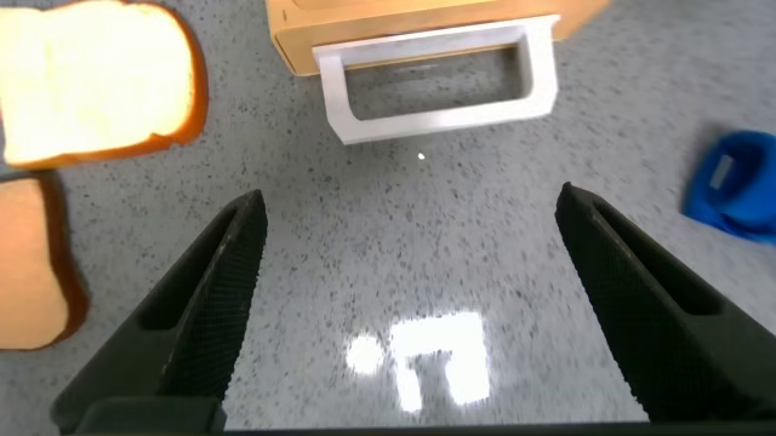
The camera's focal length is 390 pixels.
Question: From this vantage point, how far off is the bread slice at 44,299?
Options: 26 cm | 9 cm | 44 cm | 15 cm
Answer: 26 cm

